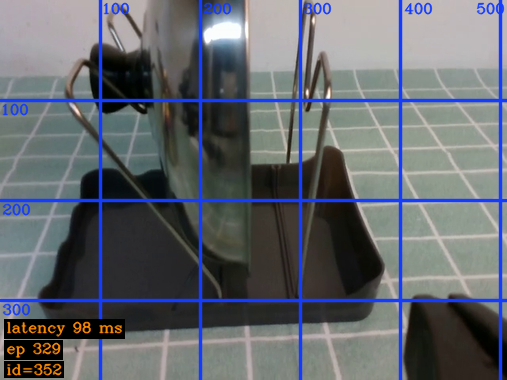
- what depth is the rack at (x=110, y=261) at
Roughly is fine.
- Roughly 421 millimetres.
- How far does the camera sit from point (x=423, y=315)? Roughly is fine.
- I'd say 106 millimetres.
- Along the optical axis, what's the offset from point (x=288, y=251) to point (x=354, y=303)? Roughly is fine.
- Looks like -72 millimetres.
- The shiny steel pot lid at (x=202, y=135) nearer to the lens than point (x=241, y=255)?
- Yes
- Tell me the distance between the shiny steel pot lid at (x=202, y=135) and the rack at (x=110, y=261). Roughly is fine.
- Close to 240 millimetres.
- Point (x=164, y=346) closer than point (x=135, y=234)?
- Yes
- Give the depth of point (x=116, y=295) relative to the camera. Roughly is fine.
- Depth: 395 millimetres.
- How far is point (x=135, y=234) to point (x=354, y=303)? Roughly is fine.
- Roughly 208 millimetres.
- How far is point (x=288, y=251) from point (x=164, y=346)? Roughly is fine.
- The distance is about 139 millimetres.
